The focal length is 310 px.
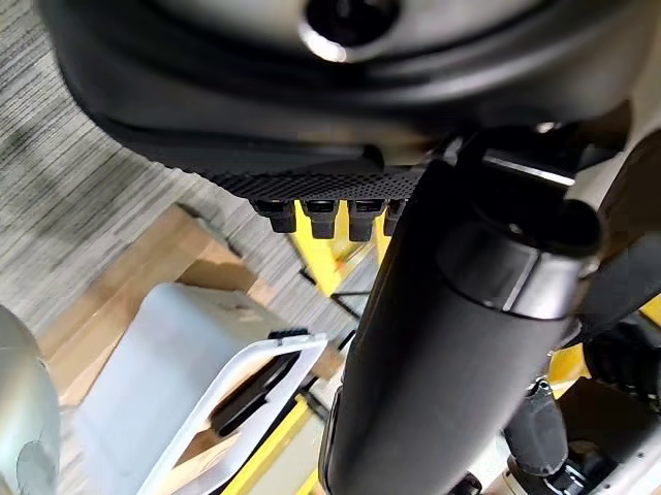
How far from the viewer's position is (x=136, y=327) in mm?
726

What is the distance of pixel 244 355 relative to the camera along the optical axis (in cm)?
58.4

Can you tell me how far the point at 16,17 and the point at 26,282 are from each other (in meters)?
0.52

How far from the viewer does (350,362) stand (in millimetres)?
79

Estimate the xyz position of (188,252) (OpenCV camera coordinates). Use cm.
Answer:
(-37.9, -2.2, 75.8)

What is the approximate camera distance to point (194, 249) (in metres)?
0.76

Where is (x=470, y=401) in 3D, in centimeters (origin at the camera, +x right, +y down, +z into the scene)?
(2.4, 2.7, 6.0)

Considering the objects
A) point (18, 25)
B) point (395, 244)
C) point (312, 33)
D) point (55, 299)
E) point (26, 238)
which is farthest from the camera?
point (55, 299)

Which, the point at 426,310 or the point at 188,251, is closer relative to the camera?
the point at 426,310

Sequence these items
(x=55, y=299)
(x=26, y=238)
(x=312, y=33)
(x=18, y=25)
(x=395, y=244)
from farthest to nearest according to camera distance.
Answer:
(x=55, y=299) → (x=26, y=238) → (x=18, y=25) → (x=395, y=244) → (x=312, y=33)

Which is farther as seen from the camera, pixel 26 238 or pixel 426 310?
pixel 26 238

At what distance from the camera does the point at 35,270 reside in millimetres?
676

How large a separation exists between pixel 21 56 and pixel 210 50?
0.74 m

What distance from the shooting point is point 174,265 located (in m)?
0.75

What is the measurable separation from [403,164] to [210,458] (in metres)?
1.02

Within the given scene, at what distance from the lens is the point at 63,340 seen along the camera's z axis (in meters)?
0.75

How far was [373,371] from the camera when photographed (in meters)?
0.07

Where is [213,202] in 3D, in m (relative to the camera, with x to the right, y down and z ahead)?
(-0.387, -0.173, 0.917)

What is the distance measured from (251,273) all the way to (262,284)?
0.263ft

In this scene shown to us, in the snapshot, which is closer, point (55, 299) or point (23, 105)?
point (23, 105)

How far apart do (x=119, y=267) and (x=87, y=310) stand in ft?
0.41

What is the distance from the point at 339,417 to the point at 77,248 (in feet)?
2.88

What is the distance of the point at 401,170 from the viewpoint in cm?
6.7
